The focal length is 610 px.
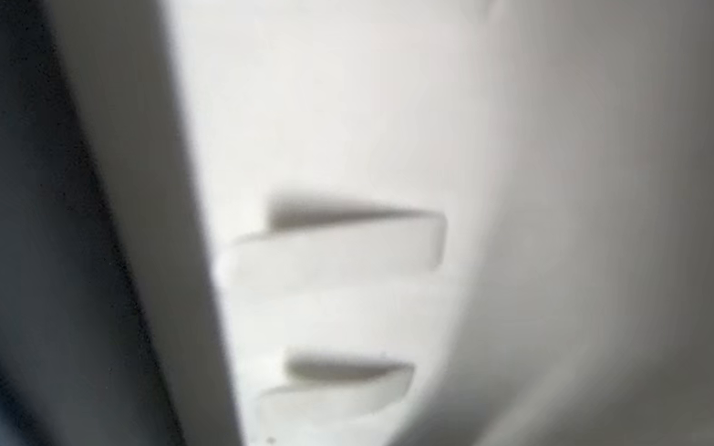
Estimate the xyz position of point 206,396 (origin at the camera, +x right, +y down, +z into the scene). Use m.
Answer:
(-0.019, 0.021, 0.087)

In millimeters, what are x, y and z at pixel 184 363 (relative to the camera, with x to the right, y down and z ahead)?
(-21, 16, 82)

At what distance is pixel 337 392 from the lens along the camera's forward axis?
8.1 centimetres

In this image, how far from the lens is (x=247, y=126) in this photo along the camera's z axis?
2.09 inches

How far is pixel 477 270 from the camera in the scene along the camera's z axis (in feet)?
0.21

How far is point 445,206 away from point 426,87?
1.3 cm

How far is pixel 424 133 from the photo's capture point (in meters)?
0.05

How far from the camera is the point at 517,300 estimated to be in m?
0.07

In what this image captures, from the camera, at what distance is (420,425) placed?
87 mm

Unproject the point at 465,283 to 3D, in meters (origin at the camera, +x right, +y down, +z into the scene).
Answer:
(0.012, 0.006, 0.065)

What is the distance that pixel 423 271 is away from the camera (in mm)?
64

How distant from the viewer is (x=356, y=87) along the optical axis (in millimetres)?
49

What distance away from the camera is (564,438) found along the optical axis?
0.09m

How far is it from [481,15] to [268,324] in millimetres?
43
